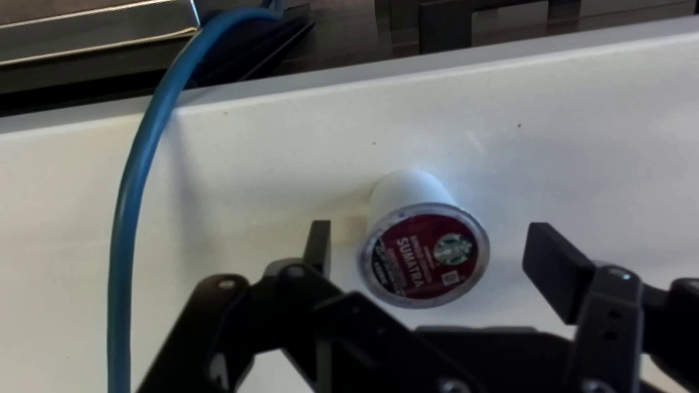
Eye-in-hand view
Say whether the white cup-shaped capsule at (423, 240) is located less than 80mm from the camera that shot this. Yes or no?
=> no
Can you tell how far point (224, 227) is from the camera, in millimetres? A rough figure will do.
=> 201mm
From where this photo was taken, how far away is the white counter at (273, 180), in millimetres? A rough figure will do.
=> 189mm
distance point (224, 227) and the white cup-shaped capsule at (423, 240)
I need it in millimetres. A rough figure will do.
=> 104mm
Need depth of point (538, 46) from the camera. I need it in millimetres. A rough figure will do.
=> 174mm
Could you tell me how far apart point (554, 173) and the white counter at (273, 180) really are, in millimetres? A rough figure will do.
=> 132mm
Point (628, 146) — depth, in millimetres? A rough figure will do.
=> 183mm
